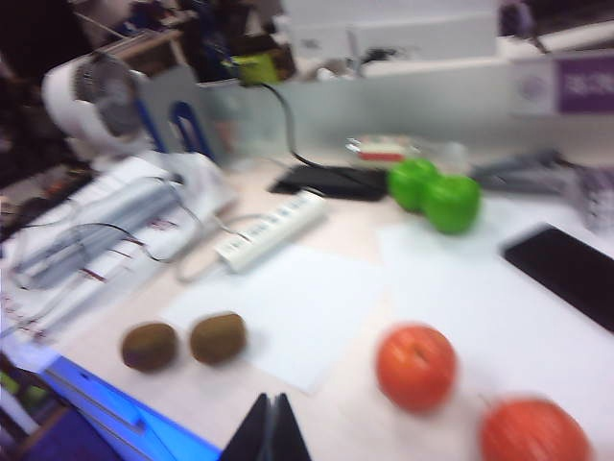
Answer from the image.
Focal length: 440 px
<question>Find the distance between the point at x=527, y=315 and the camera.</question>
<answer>about 47.8 cm</answer>
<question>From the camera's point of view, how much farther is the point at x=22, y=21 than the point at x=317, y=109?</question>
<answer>about 60.1 cm</answer>
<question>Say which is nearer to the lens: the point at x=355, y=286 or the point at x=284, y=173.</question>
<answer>the point at x=355, y=286</answer>
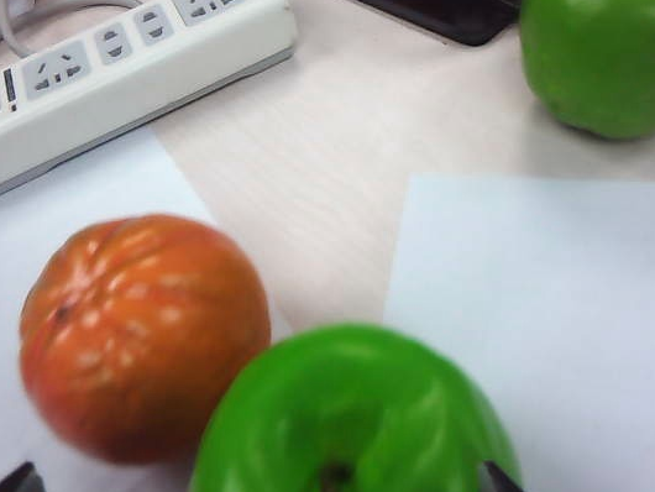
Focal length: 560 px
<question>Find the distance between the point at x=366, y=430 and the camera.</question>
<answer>about 12.5 cm</answer>
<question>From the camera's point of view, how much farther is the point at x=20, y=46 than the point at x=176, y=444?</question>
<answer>about 16.9 cm</answer>
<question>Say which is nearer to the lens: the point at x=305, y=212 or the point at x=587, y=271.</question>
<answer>the point at x=587, y=271</answer>
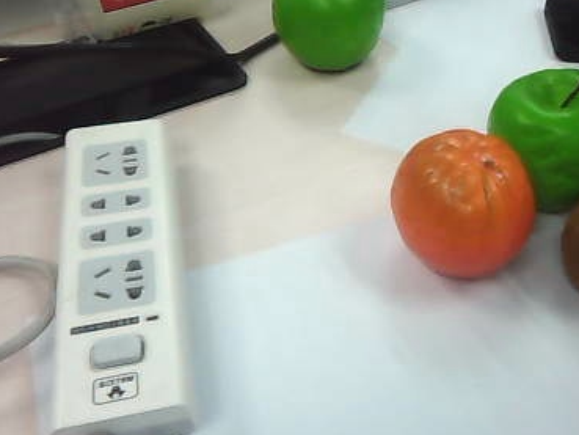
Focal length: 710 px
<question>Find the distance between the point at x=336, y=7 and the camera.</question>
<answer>about 47.9 cm</answer>
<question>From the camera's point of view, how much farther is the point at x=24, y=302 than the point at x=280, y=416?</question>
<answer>about 5.7 cm</answer>
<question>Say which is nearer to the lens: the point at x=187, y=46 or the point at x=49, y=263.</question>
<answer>the point at x=49, y=263</answer>
